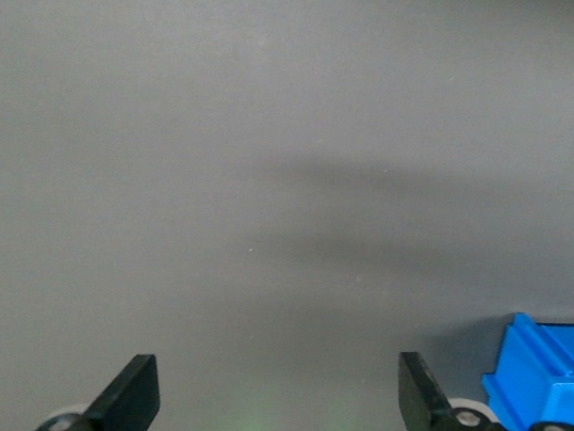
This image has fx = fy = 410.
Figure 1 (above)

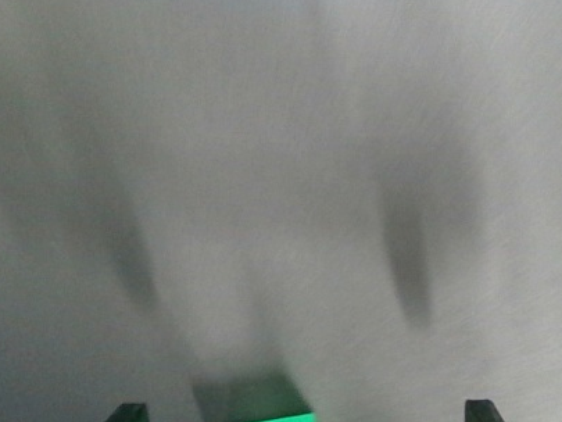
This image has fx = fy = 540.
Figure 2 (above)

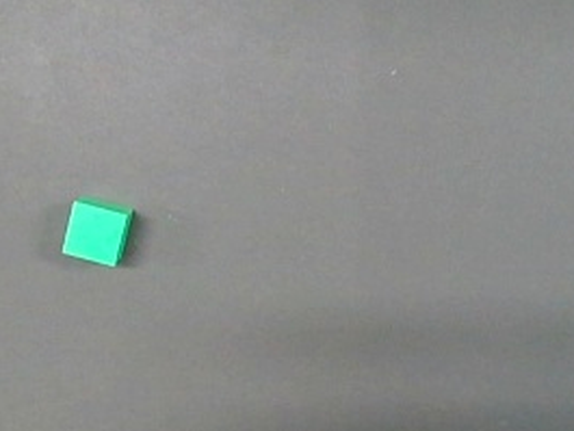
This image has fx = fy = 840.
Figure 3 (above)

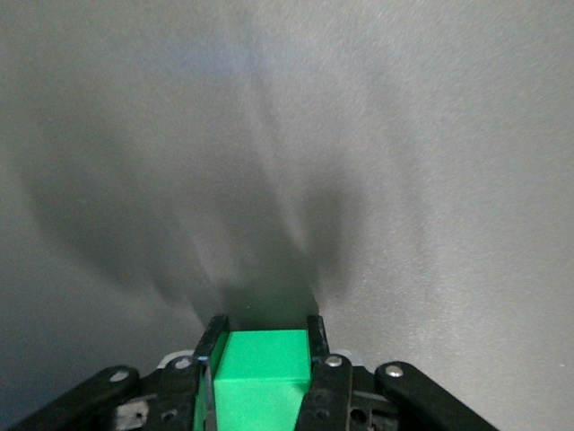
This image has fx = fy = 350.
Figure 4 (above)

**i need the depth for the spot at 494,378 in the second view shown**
about 18.1 centimeters

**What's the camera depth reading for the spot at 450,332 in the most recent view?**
about 16.3 centimeters

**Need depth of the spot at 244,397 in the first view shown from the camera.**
about 66.8 centimeters

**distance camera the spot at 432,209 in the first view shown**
about 55.5 centimeters

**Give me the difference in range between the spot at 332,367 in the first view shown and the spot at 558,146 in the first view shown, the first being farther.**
about 12.2 centimeters

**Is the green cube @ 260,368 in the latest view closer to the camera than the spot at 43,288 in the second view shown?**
yes

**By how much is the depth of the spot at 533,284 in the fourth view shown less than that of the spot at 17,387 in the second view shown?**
6.6 centimeters

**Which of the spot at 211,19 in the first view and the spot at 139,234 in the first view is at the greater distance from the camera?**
the spot at 139,234 in the first view

